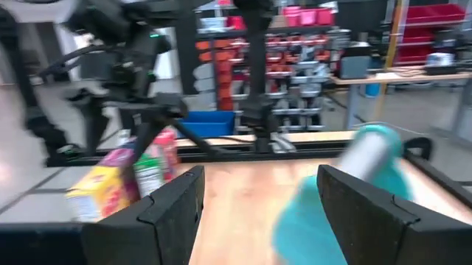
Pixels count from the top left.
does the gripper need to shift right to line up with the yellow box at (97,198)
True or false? false
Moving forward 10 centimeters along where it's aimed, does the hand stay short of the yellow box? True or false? true
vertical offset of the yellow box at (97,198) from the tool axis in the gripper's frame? down 16.4 centimeters
